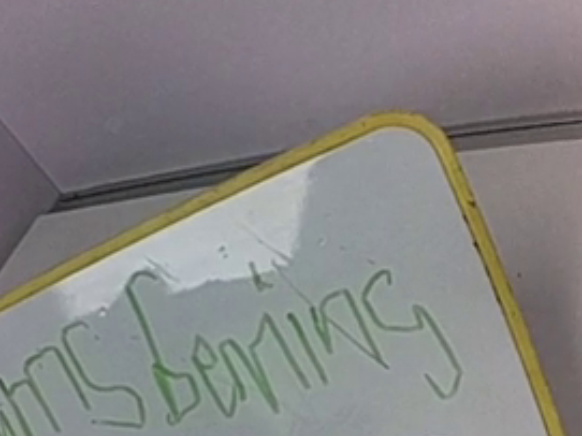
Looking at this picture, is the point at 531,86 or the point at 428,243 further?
the point at 531,86

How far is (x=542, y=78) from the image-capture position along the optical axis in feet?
1.794

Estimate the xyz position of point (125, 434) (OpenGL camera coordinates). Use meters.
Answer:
(-0.066, -0.085, -0.280)

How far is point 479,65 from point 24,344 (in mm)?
415

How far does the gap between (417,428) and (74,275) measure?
0.141 m

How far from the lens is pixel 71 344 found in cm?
27.8

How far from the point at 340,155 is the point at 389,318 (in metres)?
0.059

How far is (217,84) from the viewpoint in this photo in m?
0.681

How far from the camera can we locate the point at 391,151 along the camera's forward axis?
9.69 inches

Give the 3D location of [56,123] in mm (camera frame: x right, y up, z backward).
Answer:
(-263, 111, -808)

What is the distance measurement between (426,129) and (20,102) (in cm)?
66.8

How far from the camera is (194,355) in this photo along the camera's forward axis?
270mm

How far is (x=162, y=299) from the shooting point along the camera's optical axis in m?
0.268

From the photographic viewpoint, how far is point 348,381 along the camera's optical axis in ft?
0.856

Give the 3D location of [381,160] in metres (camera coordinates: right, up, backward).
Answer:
(0.030, 0.020, -0.247)

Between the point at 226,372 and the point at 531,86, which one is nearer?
the point at 226,372

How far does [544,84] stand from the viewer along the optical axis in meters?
0.549

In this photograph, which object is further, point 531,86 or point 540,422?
point 531,86

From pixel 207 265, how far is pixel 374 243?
2.37 inches

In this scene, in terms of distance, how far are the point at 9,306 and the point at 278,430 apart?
4.63 inches

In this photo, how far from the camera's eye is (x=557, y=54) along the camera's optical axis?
52.7 centimetres
